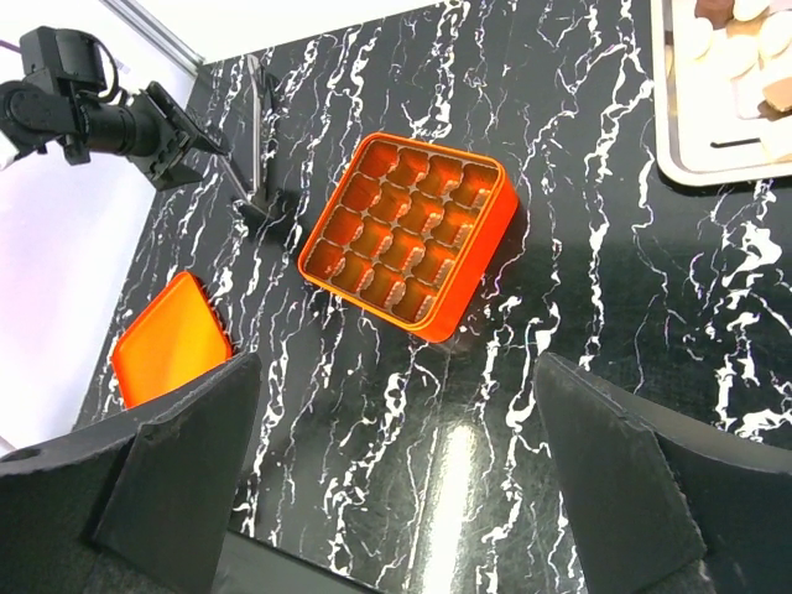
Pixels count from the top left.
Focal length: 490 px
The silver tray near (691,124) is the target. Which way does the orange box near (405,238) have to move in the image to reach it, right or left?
Right
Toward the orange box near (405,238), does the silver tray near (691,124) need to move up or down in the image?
Down
